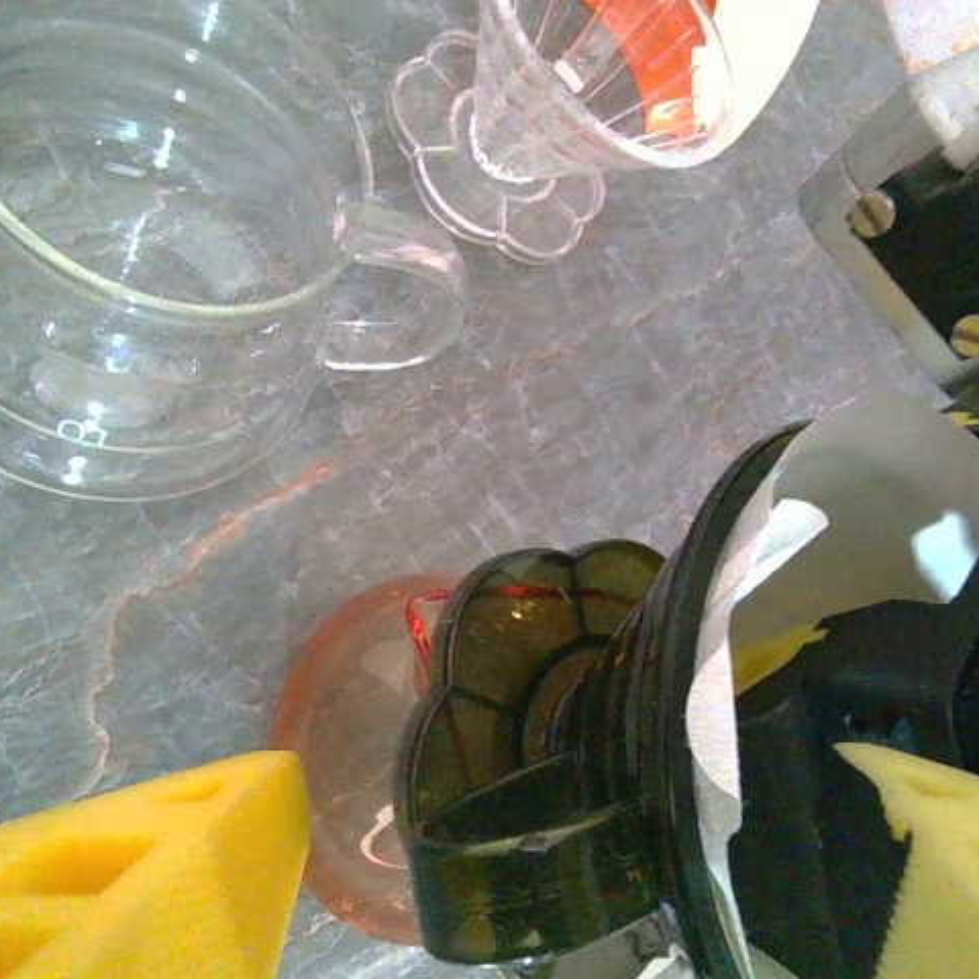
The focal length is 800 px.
Measured from the fingertips, the filter at pixel <867, 482> is 7.3cm away.
